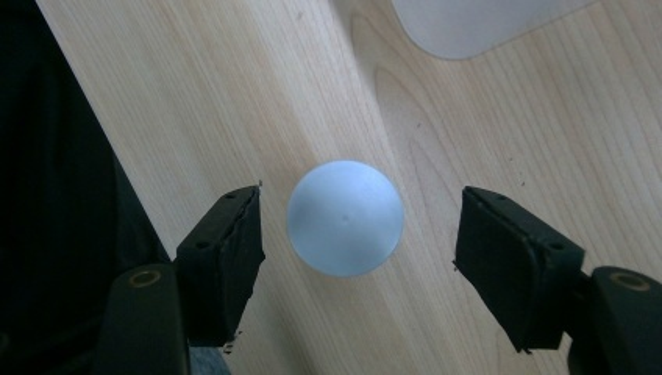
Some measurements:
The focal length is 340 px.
Width of the white ball please. Report lengths in metres. Tell me briefly.
Answer: I'd estimate 0.039 metres.
How far is the white ball from me, looking through this camera, in metres? Tell me briefly.
Answer: 0.113 metres or so.
